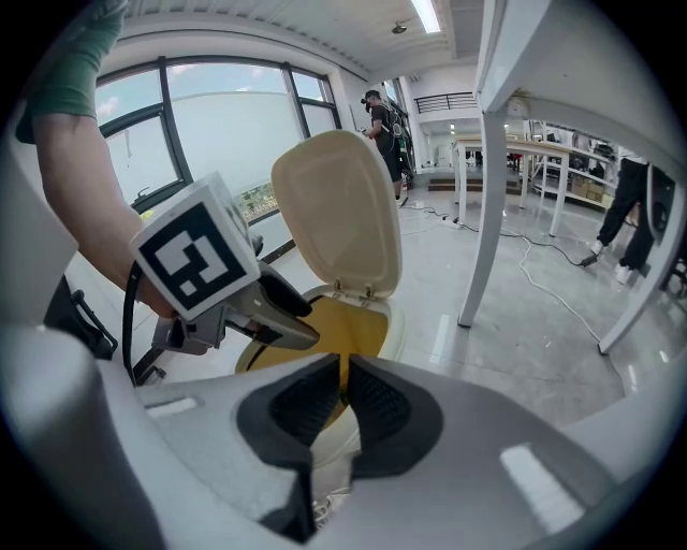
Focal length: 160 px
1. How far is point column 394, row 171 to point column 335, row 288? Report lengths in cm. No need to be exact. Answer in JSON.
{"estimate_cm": 226}
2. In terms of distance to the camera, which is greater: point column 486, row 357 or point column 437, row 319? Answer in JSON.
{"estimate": "point column 437, row 319"}
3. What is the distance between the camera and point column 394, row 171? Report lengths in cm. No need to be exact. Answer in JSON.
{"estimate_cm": 192}
